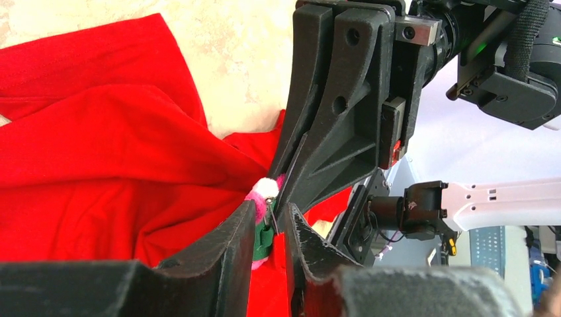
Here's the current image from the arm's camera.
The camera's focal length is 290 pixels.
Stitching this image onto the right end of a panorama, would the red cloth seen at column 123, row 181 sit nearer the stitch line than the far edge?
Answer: Yes.
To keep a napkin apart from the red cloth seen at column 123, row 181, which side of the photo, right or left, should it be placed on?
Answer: Right.
